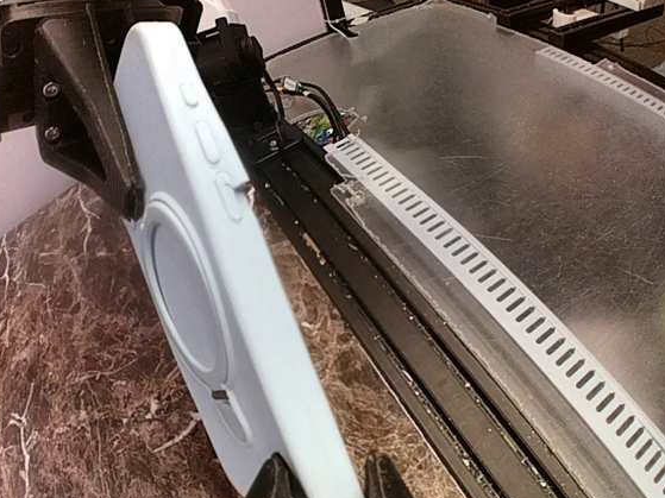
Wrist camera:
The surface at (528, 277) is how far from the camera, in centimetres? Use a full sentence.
The surface at (528, 277) appears at a camera distance of 29.0 centimeters.
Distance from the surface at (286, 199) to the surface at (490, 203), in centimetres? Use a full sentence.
The vector from the surface at (490, 203) to the surface at (286, 199) has a length of 20.0 centimeters.
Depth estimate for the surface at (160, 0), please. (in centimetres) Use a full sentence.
Measured from the camera, the surface at (160, 0) is 14.7 centimeters away.
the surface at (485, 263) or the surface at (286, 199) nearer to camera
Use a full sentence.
Comparing the surface at (485, 263) and the surface at (286, 199), the smaller distance from the camera belongs to the surface at (485, 263).
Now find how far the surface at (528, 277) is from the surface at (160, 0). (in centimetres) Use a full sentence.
A string stretched from the surface at (160, 0) to the surface at (528, 277) would measure 29.9 centimeters.
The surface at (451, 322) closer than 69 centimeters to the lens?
yep
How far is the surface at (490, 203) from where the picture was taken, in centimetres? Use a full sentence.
The distance from the camera to the surface at (490, 203) is 34.5 centimeters.
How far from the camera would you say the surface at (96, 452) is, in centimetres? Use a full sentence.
Along the camera's viewing axis, the surface at (96, 452) is 26.9 centimeters out.
